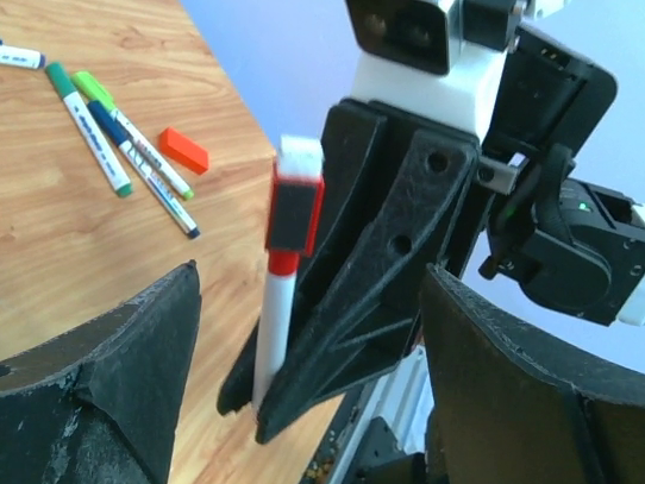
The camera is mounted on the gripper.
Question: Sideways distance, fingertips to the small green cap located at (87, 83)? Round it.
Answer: 19 centimetres left

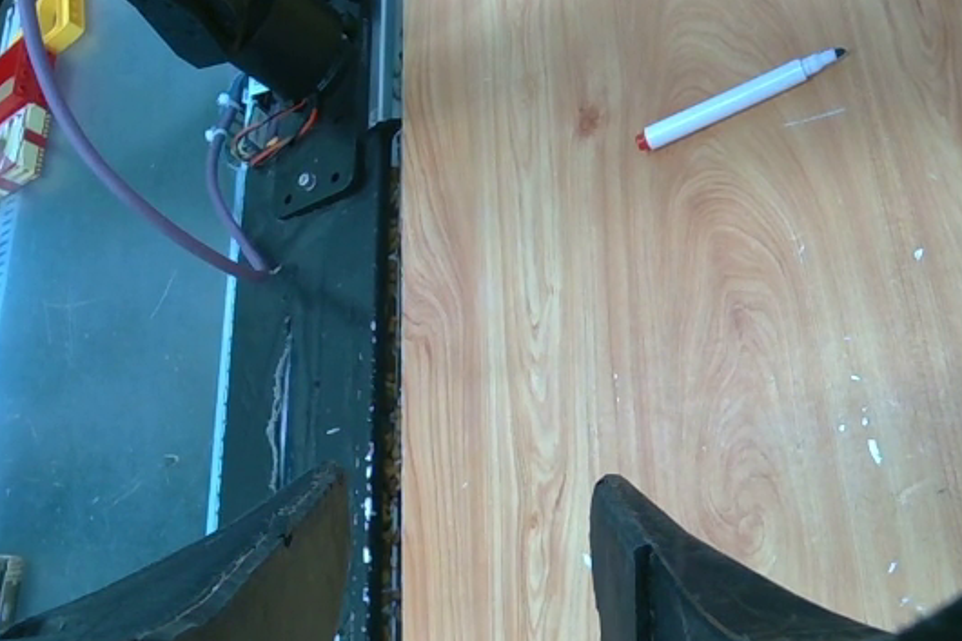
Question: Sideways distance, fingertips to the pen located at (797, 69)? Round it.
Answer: 12 centimetres right

